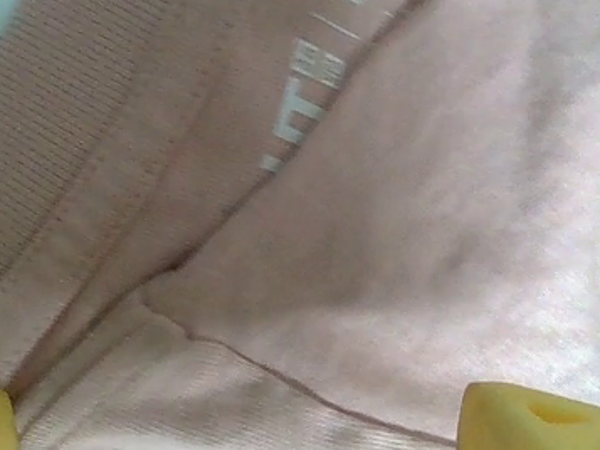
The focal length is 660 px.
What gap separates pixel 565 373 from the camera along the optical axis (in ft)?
0.48

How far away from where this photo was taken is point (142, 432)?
0.336 ft

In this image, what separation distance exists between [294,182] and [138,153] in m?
0.03

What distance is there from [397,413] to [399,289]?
2.4 cm

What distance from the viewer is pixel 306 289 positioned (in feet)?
0.37

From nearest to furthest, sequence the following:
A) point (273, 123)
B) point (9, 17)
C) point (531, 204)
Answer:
point (9, 17) < point (273, 123) < point (531, 204)

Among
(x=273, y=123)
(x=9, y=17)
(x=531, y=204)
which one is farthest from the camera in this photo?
(x=531, y=204)

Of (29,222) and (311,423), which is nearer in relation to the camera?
(29,222)

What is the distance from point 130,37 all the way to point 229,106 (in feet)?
0.06

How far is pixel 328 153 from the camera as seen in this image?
110mm

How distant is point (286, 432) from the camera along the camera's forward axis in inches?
4.54

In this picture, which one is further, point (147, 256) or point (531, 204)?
point (531, 204)

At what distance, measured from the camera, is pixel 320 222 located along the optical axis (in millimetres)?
111

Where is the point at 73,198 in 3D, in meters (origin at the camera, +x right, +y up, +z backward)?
(-0.032, 0.004, -0.090)

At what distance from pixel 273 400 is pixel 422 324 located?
0.102 feet

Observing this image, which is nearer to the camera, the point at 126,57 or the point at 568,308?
the point at 126,57

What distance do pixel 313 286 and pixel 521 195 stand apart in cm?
4.4

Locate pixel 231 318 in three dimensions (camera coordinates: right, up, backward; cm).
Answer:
(-1.1, -1.5, -10.8)

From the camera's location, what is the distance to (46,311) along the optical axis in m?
0.09

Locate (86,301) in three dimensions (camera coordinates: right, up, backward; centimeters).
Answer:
(-3.2, -1.1, -9.6)

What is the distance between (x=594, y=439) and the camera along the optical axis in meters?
0.08

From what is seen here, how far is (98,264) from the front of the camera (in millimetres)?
95
